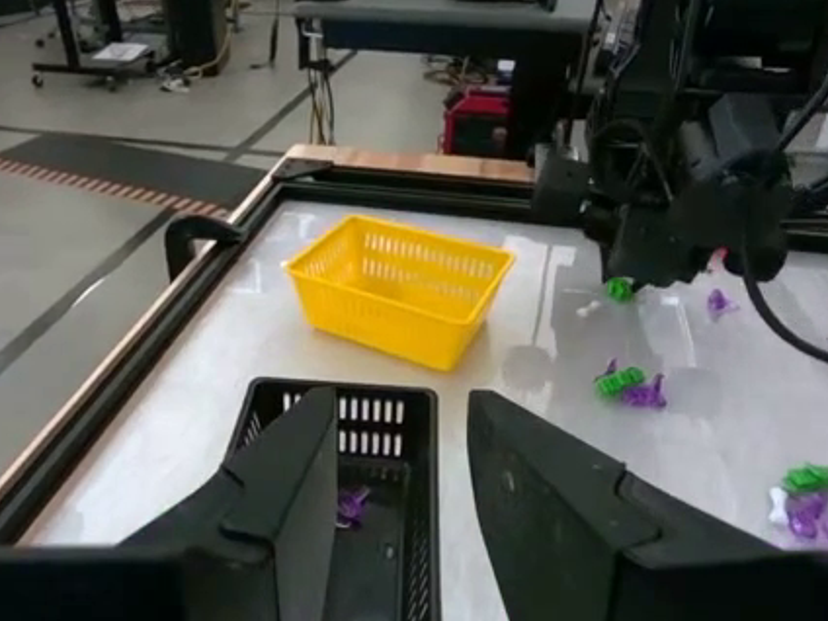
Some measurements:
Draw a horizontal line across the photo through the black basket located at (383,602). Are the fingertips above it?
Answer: Yes.
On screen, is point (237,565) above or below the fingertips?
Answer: Below.
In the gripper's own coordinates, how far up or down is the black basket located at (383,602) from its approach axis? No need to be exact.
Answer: Down: 19 centimetres.
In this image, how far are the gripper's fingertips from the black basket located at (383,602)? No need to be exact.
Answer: 25 centimetres.
